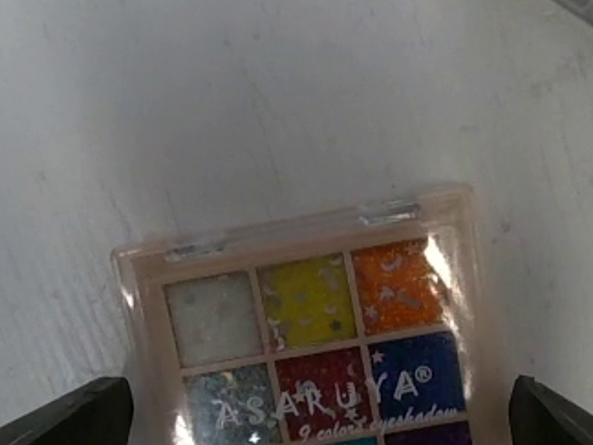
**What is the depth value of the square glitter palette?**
Roughly 0.145 metres.

